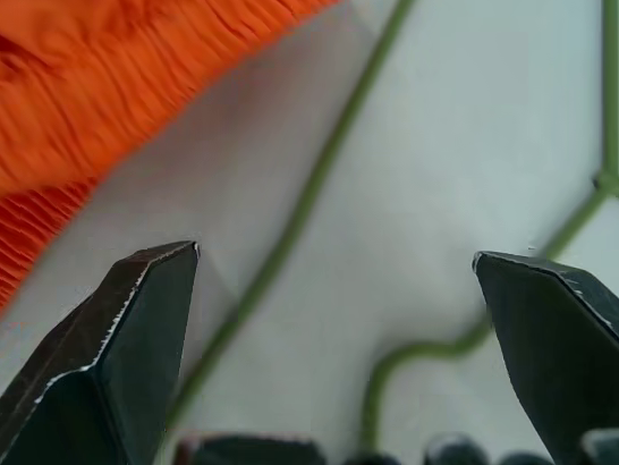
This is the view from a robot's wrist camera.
Q1. I'd like to know the distance between the point at (447,254) and the point at (186,98). [cm]
A1. Roughly 7.8 centimetres.

Q2. the camera and the point at (47,297) more than 4 centimetres apart?
A2. yes

Q3. What is the distance between the camera and the point at (186,98)? [cm]
A3. Looks like 9.0 centimetres.

Q4. Let me know how far beyond the point at (22,89) the point at (447,254) sits along the viewing direction. [cm]
A4. by 4.3 centimetres

Q5. How much distance lies between the point at (22,89) and the point at (138,109), point to point? [cm]
A5. Roughly 2.0 centimetres.

Q6. quick check: the point at (116,281) or the point at (425,245) closer to cam?
A6. Pretty sure it's the point at (116,281).

